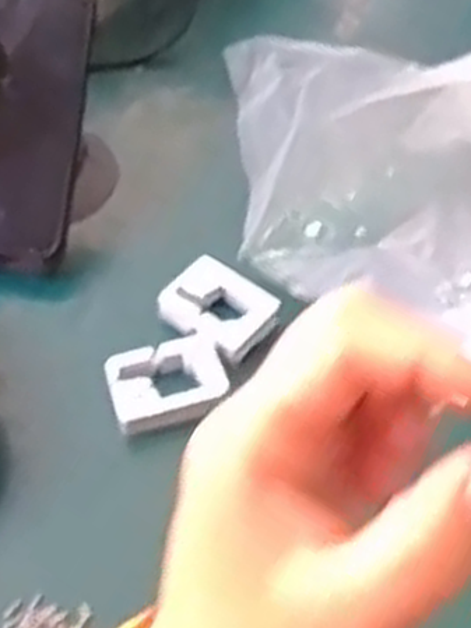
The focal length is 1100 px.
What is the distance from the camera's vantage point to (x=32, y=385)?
2.049 feet

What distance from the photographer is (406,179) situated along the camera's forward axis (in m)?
0.688

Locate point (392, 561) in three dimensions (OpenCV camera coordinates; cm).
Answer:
(3.4, 5.3, 24.6)

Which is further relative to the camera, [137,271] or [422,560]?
[137,271]

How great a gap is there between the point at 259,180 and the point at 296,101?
0.164 feet

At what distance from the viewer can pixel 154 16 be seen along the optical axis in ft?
2.575

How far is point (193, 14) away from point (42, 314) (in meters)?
0.255

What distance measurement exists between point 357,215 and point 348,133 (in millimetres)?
52

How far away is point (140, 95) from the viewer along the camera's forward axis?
771 mm

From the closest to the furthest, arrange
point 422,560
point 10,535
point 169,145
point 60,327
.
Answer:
point 422,560
point 10,535
point 60,327
point 169,145

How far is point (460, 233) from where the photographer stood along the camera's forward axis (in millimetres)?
687

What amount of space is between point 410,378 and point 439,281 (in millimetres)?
406

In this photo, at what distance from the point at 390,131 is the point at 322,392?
0.452 metres

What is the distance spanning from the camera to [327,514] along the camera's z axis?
0.895 feet

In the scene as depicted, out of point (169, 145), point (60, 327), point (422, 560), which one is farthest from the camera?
point (169, 145)

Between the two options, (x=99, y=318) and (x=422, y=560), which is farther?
(x=99, y=318)

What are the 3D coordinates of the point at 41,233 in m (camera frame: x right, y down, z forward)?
(-0.113, -0.047, 0.636)

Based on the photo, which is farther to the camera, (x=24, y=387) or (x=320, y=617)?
(x=24, y=387)

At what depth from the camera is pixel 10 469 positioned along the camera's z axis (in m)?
0.598

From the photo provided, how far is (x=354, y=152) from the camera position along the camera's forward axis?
673 millimetres

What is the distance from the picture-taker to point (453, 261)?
0.669m

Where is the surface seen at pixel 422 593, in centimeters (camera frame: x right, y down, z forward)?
(4.0, 5.9, 24.6)
